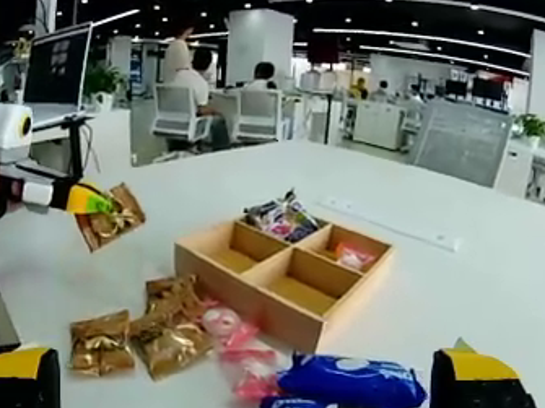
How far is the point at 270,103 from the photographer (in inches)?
131.31

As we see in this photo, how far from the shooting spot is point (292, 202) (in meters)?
0.480

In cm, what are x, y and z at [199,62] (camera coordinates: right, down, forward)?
(-75.6, -149.8, 334.7)

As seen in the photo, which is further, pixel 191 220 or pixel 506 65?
pixel 506 65

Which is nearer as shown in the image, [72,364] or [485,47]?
[72,364]

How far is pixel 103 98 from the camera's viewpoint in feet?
6.544

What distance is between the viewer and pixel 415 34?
209.38 inches

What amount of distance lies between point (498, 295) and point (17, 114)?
25.62 inches

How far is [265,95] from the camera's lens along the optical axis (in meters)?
3.321

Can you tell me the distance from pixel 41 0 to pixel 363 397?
4.255 m

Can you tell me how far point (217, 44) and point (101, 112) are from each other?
13.483 feet

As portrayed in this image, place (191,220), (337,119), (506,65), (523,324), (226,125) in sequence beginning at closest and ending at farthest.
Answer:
(523,324) → (191,220) → (226,125) → (337,119) → (506,65)

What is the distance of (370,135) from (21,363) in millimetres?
5729

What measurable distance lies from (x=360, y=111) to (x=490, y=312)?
538.7cm

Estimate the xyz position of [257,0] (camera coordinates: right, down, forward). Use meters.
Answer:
(-0.200, -3.599, 5.310)

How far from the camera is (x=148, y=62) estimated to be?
533.8cm

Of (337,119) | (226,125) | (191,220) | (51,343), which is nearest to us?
(51,343)

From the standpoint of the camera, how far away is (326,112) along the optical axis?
12.769 feet

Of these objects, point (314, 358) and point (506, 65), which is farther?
point (506, 65)

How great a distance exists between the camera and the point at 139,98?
5325 mm

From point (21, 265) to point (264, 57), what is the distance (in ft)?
17.937

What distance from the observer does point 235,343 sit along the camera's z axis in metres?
0.295

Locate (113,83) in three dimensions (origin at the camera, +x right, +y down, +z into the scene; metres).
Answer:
(-1.073, -0.823, 2.050)
